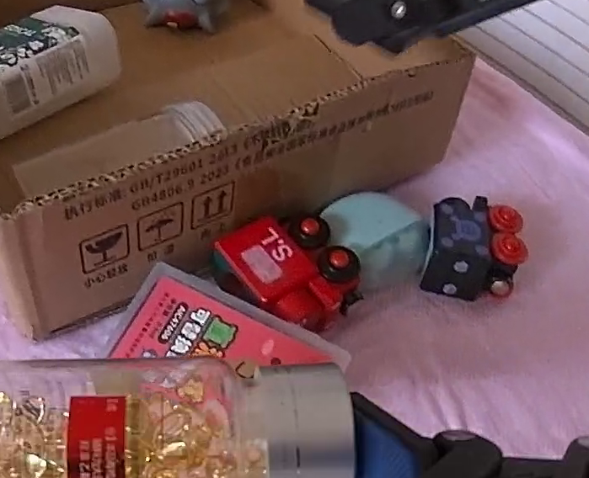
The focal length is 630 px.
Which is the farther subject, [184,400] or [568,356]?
[568,356]

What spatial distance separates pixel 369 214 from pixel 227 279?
0.077 m

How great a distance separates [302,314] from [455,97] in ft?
0.497

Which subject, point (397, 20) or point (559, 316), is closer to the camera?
point (397, 20)

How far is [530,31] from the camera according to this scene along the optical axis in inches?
24.66

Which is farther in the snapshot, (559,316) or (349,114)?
(559,316)

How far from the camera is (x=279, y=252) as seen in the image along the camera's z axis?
0.264m

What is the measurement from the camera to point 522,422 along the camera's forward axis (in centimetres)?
25.9

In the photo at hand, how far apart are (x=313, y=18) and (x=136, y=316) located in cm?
25.5

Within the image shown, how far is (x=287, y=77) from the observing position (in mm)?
375

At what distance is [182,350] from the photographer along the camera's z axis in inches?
9.29

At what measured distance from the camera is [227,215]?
0.871ft

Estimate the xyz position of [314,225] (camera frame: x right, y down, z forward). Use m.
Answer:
(0.009, -0.006, 0.275)

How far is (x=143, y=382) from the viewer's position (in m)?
0.126

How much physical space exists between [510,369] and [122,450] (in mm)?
213

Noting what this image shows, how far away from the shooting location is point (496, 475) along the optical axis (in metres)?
0.091

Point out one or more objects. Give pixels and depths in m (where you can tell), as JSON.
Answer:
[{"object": "red toy train", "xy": [286, 264], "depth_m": 0.261}, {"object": "clear capsule bottle", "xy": [117, 455]}, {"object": "pink packet", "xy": [211, 337], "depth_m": 0.239}, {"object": "cardboard box", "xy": [236, 188], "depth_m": 0.256}, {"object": "dark blue toy car", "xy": [473, 248], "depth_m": 0.287}]

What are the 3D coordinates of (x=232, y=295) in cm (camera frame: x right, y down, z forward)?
(-2.4, 2.3, 24.9)
